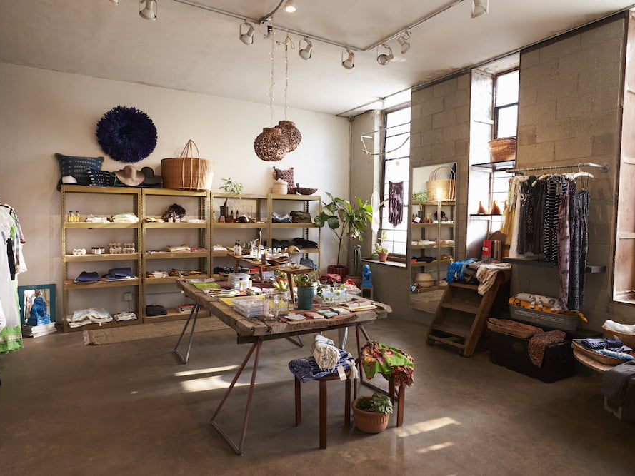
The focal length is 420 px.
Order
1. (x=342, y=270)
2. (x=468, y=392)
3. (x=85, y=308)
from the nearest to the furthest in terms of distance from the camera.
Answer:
(x=468, y=392) → (x=85, y=308) → (x=342, y=270)

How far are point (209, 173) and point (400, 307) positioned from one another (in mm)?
3360

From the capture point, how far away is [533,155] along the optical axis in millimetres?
4439

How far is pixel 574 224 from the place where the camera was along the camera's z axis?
3.75 meters

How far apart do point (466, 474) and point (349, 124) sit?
20.3ft

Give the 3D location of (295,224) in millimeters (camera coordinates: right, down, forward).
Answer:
(-351, -215, 6602)

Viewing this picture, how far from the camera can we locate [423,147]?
5800 mm

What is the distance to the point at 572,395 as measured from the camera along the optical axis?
3502 millimetres

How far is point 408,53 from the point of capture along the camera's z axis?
469 centimetres

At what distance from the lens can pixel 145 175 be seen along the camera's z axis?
18.5 feet

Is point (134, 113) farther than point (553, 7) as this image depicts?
Yes

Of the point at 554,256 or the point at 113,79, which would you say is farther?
the point at 113,79

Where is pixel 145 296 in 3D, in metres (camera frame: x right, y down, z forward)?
(-2.41, 0.82, 5.84)

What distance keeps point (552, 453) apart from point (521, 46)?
12.9 ft

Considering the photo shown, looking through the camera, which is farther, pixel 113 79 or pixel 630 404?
pixel 113 79

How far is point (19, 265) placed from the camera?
3.99m

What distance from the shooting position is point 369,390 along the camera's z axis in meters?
3.54

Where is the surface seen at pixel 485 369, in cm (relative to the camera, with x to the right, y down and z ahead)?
(165, 130, 410)

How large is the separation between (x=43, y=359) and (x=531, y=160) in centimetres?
549

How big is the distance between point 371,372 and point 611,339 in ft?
7.15

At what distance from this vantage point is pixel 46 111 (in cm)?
530

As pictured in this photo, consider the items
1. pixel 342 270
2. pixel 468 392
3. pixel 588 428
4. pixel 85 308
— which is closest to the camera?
pixel 588 428

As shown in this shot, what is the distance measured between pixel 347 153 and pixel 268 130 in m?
3.74
